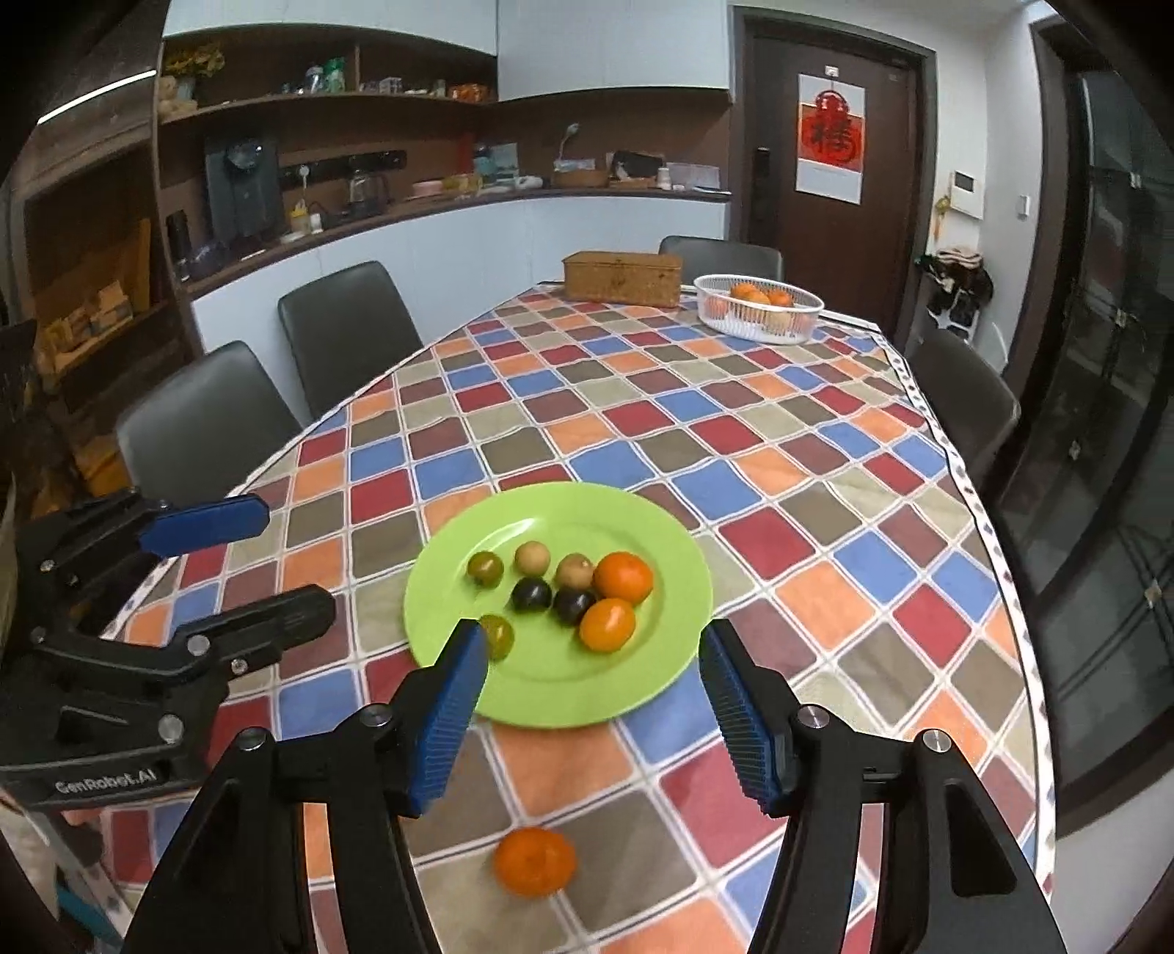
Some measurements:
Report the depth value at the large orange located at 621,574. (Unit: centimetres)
The depth is 29.9 centimetres.
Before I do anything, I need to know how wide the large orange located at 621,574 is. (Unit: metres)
Somewhere near 0.040 metres.
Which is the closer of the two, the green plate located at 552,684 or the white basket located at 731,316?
The green plate, by the look of it.
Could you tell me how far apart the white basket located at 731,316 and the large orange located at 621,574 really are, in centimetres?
Roughly 64.9 centimetres in a straight line.
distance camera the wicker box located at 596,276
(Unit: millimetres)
Close to 889 millimetres.
